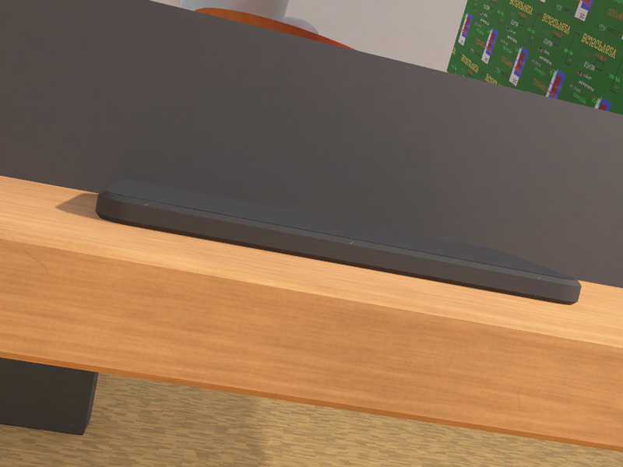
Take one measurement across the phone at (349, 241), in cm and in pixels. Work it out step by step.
True span ≈ 15.0 cm
Endpoints: (97, 196), (580, 284)
Span in the image = √((580 − 97)² + (284 − 196)²) = 491 px
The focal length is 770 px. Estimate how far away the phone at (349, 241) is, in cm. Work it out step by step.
Distance = focal length × true span / span in the image = 770 × 15.0 / 491 = 23.5 cm
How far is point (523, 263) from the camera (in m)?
0.27
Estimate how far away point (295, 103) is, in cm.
30.4
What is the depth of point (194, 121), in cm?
29.6
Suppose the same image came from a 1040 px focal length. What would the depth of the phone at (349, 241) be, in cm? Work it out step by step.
Distance = focal length × true span / span in the image = 1040 × 15.0 / 491 = 31.8 cm
